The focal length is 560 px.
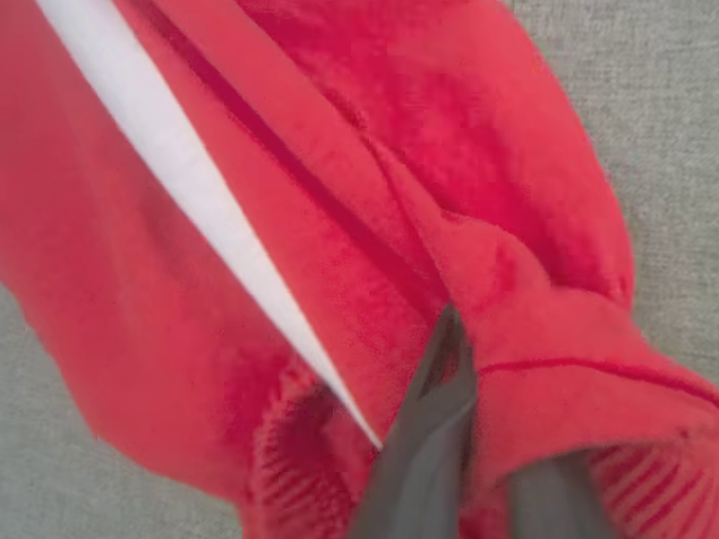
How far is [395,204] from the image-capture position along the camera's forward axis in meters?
0.119

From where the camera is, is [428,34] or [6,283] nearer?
[428,34]

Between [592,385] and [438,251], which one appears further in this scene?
[438,251]

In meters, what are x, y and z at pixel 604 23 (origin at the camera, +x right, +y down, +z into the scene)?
(0.056, -0.057, 0.121)

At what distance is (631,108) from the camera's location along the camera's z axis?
4.47 inches

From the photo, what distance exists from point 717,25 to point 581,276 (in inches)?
2.54

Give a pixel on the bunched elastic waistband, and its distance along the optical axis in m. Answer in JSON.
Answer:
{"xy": [573, 367], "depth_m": 0.080}

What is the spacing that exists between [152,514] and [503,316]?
12.1 centimetres

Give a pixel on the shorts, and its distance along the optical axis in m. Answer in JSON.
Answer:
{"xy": [76, 265], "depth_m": 0.173}

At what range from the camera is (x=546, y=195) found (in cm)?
10.7

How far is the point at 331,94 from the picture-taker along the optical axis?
142mm

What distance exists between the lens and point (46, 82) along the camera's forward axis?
0.193 m

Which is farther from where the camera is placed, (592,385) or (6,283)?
(6,283)

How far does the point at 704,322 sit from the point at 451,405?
0.186 ft

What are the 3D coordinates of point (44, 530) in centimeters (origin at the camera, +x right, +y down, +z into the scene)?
(-9.3, 7.8, 18.5)

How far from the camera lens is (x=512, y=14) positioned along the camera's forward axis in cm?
13.4

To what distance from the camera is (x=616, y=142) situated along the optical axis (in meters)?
0.114

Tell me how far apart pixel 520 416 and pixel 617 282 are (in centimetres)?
3.8

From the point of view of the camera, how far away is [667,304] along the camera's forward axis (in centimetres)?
10.2
